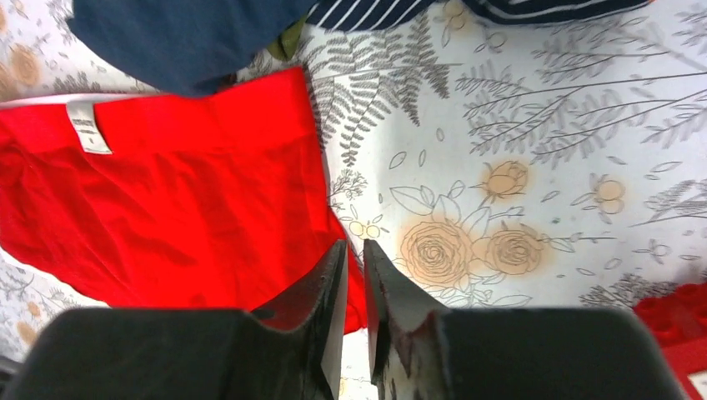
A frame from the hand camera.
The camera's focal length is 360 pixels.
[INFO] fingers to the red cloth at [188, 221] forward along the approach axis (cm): 7
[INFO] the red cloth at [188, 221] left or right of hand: left
